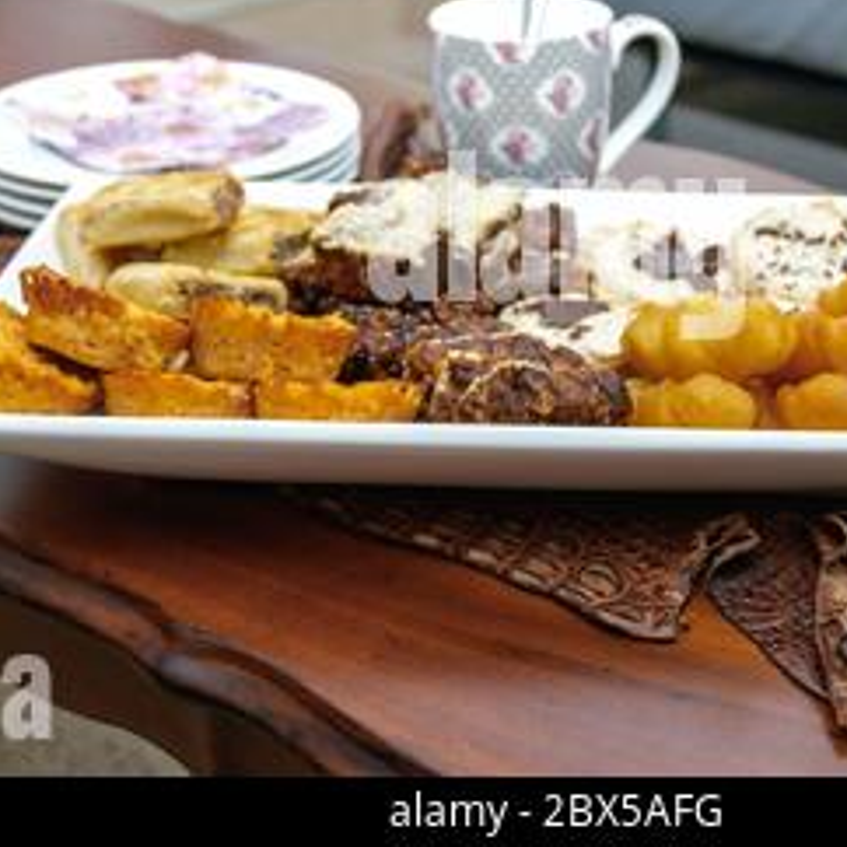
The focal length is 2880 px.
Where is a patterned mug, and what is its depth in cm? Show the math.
Pixel: (544, 85)
Edge pixels: (432, 82), (670, 92)
Size in pixels = sqrt((670 - 432)^2 + (92 - 82)^2) = 238 px
Actual size ≈ 10.5 cm
Distance from the camera = focal length * actual size / size in pixels = 2880 * 10.5 / 238 = 127.1 cm
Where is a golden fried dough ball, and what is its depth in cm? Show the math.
Pixel: (708, 341)
Edge pixels: (624, 344), (796, 334)
Size in pixels = sqrt((796 - 624)^2 + (344 - 334)^2) = 172 px
Actual size ≈ 6.2 cm
Distance from the camera = focal length * actual size / size in pixels = 2880 * 6.2 / 172 = 103.8 cm
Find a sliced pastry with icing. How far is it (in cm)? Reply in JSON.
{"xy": [803, 250], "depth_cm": 115.0}
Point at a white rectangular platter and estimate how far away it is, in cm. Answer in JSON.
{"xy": [523, 446], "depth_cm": 99.7}
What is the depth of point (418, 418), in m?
1.030
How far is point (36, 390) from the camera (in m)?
1.020
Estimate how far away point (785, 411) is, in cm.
101.8
